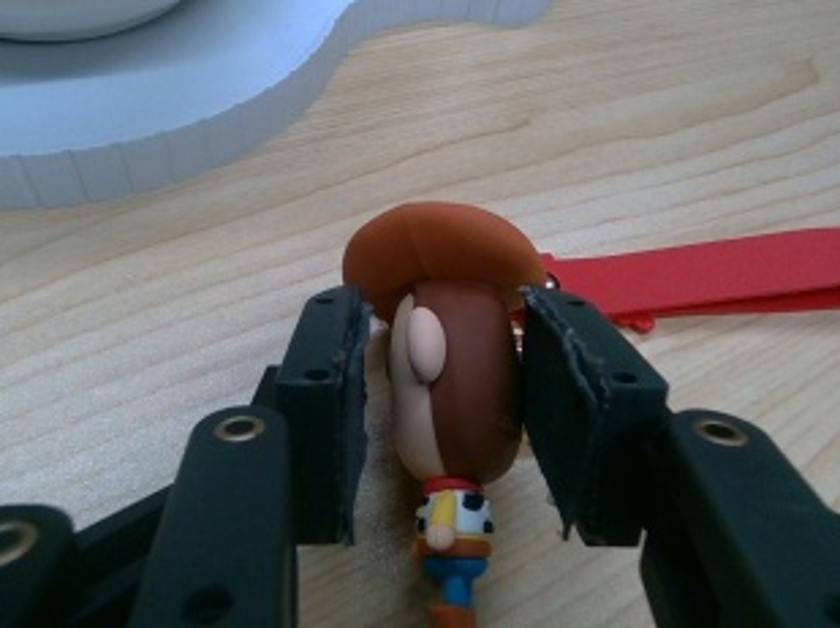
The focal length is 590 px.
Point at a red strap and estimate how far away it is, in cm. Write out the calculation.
Location: (808, 267)
Edge pixels: (725, 240), (732, 310)
Span in pixels = √((732 - 725)² + (310 - 240)²) = 70 px
True span ≈ 1.8 cm
Distance = focal length · true span / span in pixels = 590 · 1.8 / 70 = 15.2 cm
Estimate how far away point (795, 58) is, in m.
0.226
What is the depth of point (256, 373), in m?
0.119
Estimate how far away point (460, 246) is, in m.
0.091
